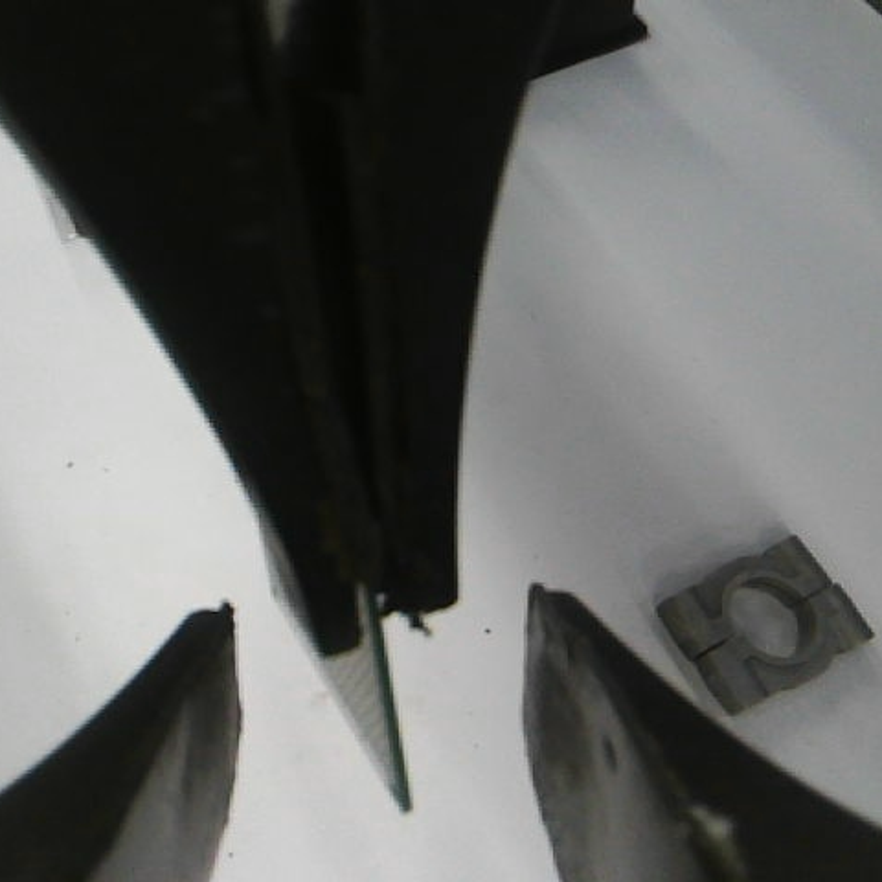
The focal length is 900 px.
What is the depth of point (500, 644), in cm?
28.4
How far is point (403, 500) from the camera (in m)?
0.094
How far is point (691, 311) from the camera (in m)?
0.347
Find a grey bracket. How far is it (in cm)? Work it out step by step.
Position in the image: (743, 675)
Edges: (695, 664), (835, 584)
Span in pixels = √((835 − 695)² + (664 − 584)²) = 161 px
Physical span ≈ 5.2 cm
Depth = focal length × physical span / span in pixels = 900 × 5.2 / 161 = 29.1 cm
